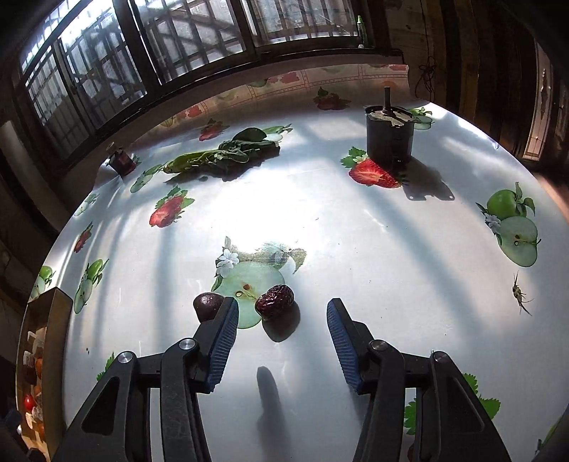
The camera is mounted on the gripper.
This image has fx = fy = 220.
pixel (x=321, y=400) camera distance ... 4.0 inches
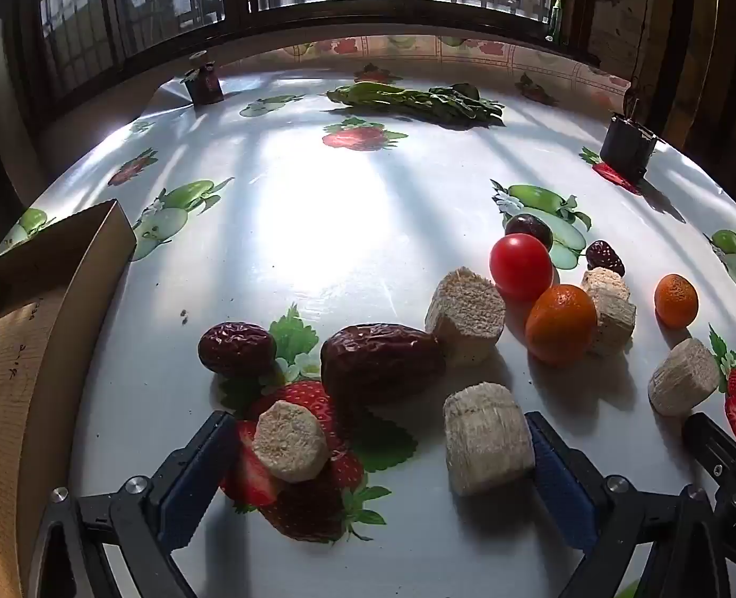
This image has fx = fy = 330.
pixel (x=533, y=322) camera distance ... 4.5 inches
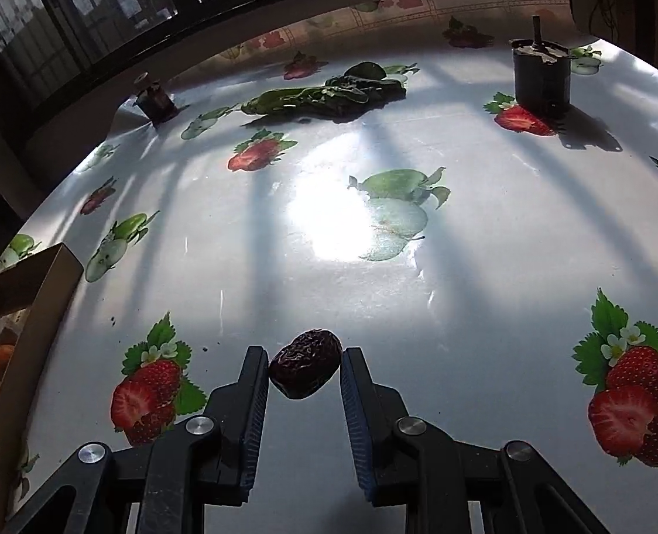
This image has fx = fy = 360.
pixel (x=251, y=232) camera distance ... 10.1 inches
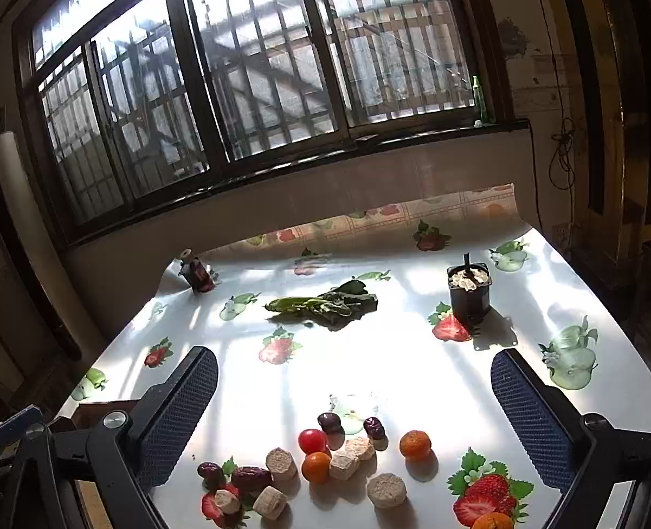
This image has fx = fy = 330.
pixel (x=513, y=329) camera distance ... 14.9 inches
